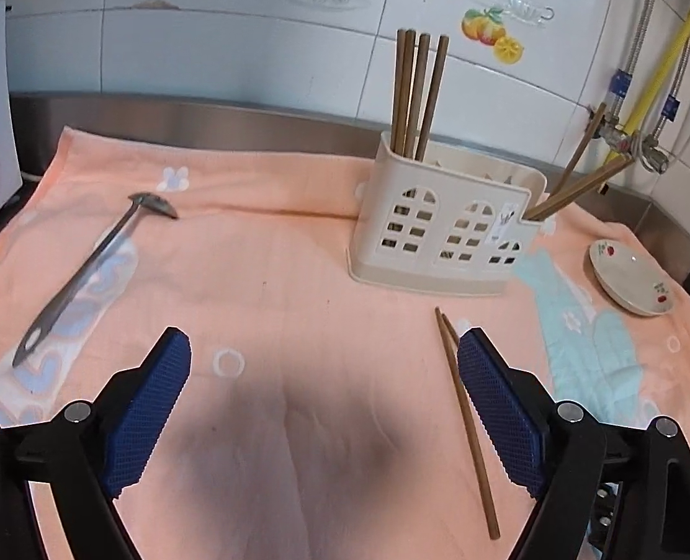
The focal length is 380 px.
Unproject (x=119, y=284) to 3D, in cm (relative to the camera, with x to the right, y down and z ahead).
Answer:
(-20.2, 0.9, 30.1)

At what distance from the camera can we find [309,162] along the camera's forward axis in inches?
17.12

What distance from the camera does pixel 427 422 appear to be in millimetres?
291

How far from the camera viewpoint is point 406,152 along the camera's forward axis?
0.306 metres

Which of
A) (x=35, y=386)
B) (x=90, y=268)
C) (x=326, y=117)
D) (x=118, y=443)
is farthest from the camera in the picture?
(x=326, y=117)

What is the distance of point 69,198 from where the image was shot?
0.357 metres

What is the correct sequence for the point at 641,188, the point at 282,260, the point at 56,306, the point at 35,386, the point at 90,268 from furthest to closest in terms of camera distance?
the point at 641,188 → the point at 282,260 → the point at 90,268 → the point at 56,306 → the point at 35,386

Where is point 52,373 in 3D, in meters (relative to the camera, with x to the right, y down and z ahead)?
(-0.219, 0.081, 0.223)

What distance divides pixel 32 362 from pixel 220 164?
0.307m

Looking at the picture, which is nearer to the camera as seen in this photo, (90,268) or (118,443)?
(118,443)

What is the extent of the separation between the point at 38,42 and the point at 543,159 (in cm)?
74.5

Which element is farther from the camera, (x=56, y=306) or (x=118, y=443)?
(x=56, y=306)

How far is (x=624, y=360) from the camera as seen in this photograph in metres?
0.393

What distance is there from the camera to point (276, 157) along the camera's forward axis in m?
0.429

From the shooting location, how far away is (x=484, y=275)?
408mm

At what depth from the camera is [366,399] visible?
296mm

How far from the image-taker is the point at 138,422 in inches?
2.98

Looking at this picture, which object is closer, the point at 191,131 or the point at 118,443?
the point at 118,443

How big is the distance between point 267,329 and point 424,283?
0.175 metres

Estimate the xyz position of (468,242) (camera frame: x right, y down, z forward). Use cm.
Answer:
(12.4, -3.6, 37.0)

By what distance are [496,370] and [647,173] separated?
0.774m

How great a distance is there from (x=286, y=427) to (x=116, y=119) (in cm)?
39.3

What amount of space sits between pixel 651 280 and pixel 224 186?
70.2 centimetres
